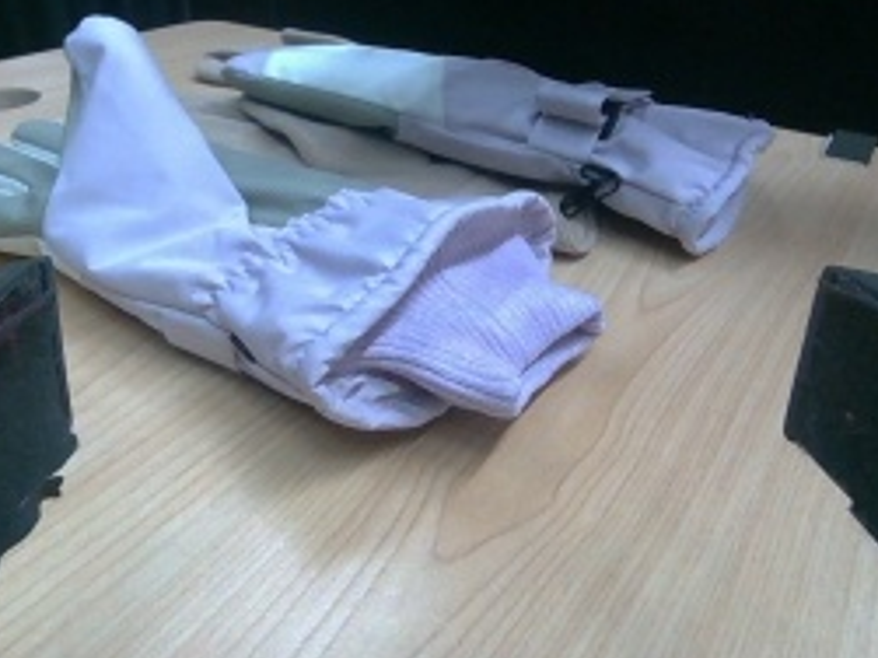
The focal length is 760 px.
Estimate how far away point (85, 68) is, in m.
0.26
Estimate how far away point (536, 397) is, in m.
0.21
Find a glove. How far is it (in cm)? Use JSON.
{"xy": [648, 159], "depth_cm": 28.7}
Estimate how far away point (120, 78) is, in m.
0.26
